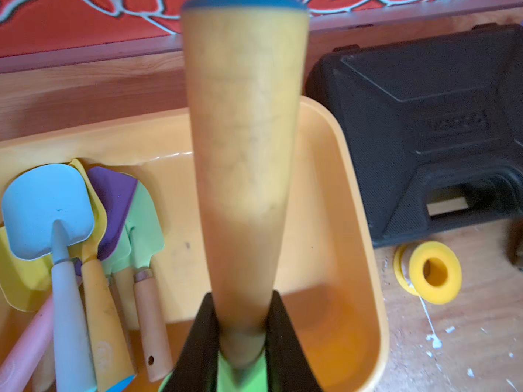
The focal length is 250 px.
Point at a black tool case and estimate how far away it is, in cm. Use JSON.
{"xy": [441, 106], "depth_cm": 24.4}
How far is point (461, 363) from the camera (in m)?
0.27
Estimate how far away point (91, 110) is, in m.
0.30
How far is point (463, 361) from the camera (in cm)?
26.6
